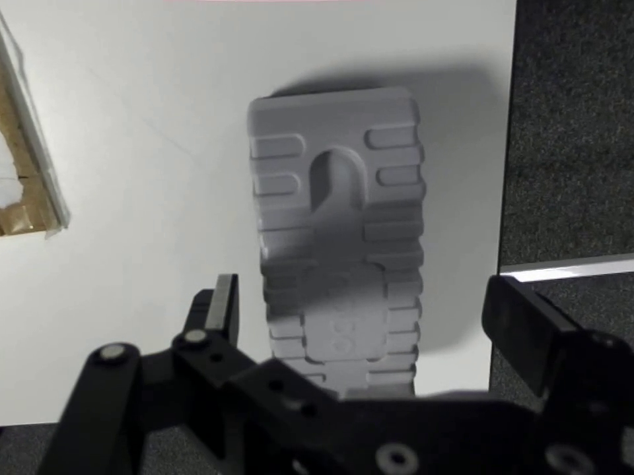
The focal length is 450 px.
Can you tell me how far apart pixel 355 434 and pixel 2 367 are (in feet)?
0.785

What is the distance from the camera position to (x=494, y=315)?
15.6cm

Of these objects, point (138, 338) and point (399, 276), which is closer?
point (399, 276)

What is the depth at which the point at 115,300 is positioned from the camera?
21.7 cm

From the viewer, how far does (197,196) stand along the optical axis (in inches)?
7.67

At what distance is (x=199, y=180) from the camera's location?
19.2 cm

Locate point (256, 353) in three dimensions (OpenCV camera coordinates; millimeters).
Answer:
(-32, 60, 233)

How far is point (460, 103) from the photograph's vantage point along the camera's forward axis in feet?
0.596

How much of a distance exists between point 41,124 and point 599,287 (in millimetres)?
1204

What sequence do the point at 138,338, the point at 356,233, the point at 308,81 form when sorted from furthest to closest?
the point at 138,338
the point at 308,81
the point at 356,233

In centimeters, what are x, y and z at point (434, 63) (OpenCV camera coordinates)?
(4.4, -6.5, 17.5)

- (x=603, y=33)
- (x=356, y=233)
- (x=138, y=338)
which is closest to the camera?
(x=356, y=233)

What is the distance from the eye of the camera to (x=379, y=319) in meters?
0.157

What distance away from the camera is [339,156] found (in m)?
0.141

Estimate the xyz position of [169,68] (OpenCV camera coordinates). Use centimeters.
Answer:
(-5.8, -6.6, 17.2)

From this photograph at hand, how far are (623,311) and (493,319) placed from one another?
3.877ft

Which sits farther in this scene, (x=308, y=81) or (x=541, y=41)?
(x=541, y=41)

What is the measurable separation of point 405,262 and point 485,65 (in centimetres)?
8.5

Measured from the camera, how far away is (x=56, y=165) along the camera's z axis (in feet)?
0.611

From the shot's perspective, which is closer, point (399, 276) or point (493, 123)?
point (399, 276)

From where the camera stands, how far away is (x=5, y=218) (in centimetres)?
19.2

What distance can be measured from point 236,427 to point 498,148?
15.2 centimetres

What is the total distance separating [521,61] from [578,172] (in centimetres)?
26.7
